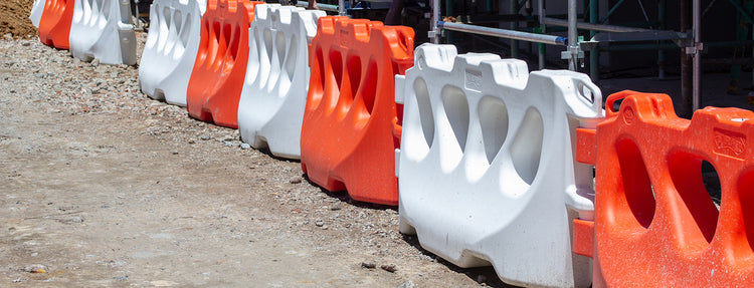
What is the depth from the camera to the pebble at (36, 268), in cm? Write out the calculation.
Edge pixels: (23, 269), (47, 269)
Actual span across the view ~ 12.8 cm
Span in the image = 47 - 23 = 24 px
Focal length ~ 1040 px
Depth = focal length * actual span / span in the image = 1040 * 12.8 / 24 = 554.7 cm
